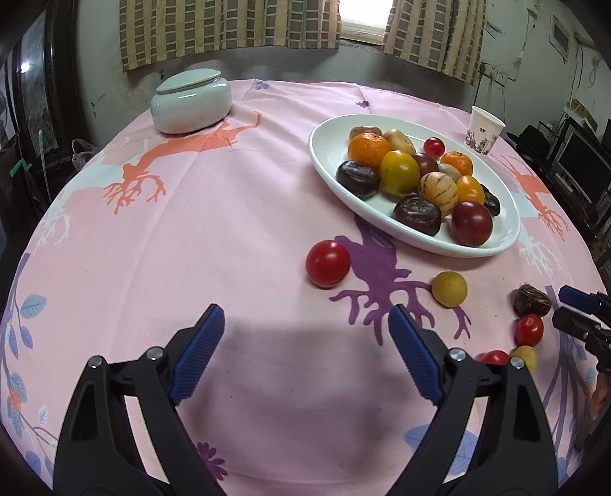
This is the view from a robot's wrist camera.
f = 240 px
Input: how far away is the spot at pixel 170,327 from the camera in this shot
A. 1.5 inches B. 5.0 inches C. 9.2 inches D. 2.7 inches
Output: B
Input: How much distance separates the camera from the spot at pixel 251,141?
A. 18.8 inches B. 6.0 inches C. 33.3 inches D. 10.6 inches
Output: D
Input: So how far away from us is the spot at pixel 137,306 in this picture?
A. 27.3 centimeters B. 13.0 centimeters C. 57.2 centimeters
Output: B
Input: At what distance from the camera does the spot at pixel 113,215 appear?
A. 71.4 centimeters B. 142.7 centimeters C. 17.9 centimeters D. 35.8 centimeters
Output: C
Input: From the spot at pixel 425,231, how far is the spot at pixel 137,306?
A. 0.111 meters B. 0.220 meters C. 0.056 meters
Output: B
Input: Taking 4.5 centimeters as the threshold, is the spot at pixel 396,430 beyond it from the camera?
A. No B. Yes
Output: B
